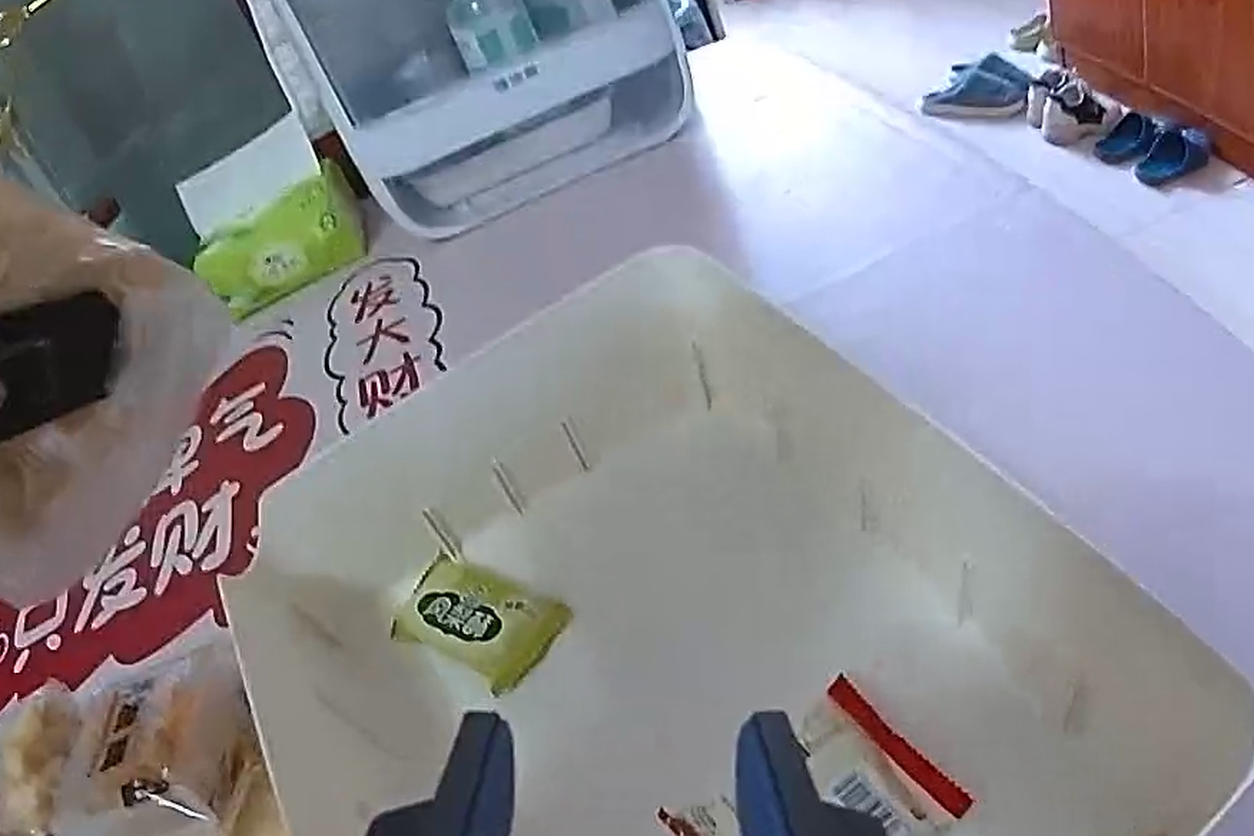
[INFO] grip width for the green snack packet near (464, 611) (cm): 4.0
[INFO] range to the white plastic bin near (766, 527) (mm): 368
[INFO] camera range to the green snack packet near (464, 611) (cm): 36.7
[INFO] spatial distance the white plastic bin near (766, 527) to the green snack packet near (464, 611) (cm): 13.3
